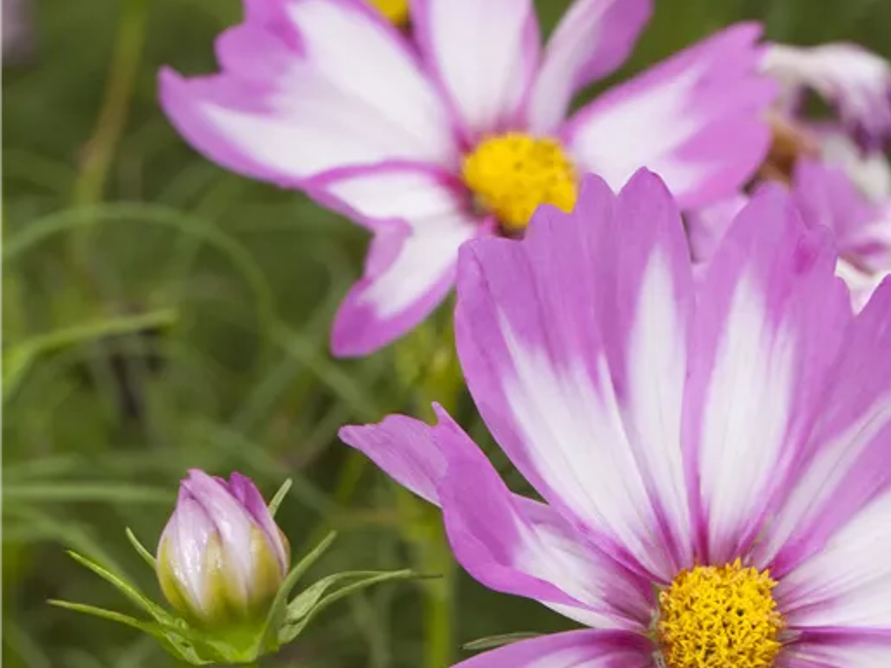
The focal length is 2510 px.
Along the camera's viewing axis, the pink and white cosmos flower located at 751,596 is 23cm out.
The range from the camera to the flower petal located at 590,362 is 22cm.
The spot at pixel 284,44 and the yellow disc floret located at 718,627 are 9cm apart.
Seen from the camera, of the spot at pixel 641,362 and the spot at pixel 284,44 the further one is the spot at pixel 284,44.
The distance between the lens and the spot at pixel 576,504 is 22cm.
The image puts the yellow disc floret located at 718,627 at a depth of 22cm.
